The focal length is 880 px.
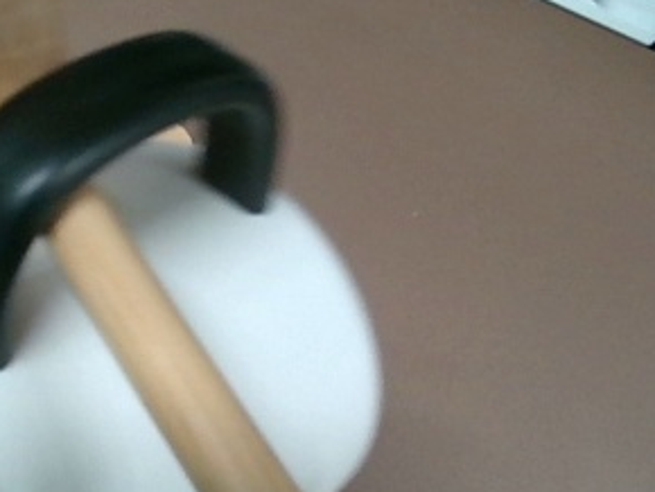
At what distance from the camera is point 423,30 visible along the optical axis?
0.487 meters

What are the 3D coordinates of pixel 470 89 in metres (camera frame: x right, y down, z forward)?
(0.077, -0.085, 0.486)

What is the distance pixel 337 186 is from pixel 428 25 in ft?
0.351

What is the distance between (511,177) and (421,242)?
64 mm

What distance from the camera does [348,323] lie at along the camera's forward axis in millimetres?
154

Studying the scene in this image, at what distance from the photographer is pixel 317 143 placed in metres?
0.460

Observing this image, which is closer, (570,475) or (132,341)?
(132,341)

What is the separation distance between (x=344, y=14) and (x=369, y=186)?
0.097 m

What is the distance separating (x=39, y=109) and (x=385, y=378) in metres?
0.353

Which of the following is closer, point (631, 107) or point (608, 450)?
point (608, 450)

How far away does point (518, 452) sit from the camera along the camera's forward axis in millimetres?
449

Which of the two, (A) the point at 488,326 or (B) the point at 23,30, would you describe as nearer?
(B) the point at 23,30

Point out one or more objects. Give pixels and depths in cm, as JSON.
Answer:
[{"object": "peg", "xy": [184, 405], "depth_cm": 10.9}, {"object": "cup", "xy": [283, 326], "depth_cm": 14.4}]

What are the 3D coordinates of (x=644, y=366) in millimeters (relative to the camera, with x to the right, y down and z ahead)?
(166, 64, 473)

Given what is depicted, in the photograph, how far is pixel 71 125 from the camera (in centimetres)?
10.5

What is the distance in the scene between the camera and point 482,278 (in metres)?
0.464

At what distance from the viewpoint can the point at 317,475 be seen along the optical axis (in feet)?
0.487

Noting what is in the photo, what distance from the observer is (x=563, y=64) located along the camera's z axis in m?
0.501
